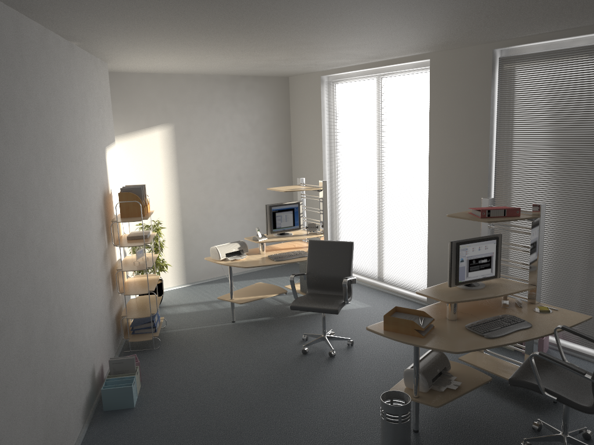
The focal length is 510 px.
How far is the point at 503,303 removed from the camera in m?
4.23

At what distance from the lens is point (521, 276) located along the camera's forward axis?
5329mm

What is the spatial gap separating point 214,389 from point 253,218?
151 inches

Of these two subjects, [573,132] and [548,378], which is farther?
[573,132]

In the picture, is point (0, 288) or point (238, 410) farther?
point (238, 410)

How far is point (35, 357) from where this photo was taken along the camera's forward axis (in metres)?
3.08

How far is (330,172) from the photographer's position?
775 cm

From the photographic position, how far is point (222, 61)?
5837 millimetres

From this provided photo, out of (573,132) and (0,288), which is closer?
(0,288)

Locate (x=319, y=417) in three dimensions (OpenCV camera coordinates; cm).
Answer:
(18, 152, 401)

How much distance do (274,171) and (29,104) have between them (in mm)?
5050

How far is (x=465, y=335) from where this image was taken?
3672 millimetres

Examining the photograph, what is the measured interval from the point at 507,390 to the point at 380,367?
1.10 meters

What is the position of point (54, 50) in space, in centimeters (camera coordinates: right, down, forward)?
(-181, -129, 384)

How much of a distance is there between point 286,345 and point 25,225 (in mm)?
3024

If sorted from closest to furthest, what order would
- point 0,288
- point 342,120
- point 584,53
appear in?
point 0,288 < point 584,53 < point 342,120

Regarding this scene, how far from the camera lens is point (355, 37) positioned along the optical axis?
4.54 meters

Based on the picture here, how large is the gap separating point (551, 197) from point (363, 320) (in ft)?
7.84

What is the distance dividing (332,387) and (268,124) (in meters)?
4.62

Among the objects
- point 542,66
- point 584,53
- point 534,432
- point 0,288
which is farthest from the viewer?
point 542,66

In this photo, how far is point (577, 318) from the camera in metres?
3.91

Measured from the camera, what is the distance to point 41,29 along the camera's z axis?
3.56 meters

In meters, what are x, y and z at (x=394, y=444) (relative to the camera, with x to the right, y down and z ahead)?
(0.66, 1.52, 3.52)
